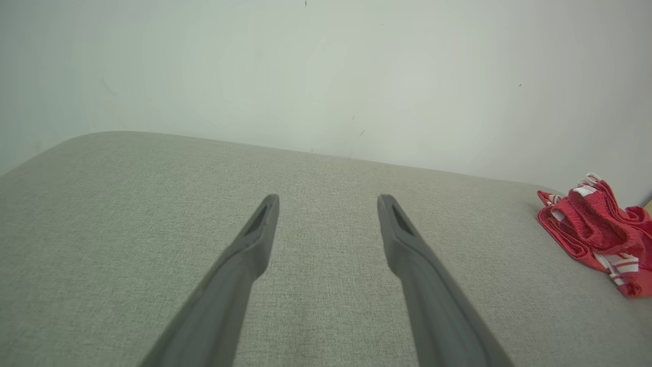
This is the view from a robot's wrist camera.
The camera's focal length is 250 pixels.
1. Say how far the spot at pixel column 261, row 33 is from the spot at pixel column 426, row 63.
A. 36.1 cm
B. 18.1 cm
A. 36.1 cm
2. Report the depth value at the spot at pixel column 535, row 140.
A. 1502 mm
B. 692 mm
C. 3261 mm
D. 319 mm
B. 692 mm
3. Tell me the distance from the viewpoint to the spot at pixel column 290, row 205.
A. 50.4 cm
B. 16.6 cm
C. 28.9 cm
C. 28.9 cm
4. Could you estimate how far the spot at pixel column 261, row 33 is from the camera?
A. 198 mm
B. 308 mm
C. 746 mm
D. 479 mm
D. 479 mm
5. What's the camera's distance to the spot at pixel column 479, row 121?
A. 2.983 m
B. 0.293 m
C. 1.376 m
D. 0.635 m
D. 0.635 m
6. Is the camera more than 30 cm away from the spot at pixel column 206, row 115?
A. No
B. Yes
B. Yes
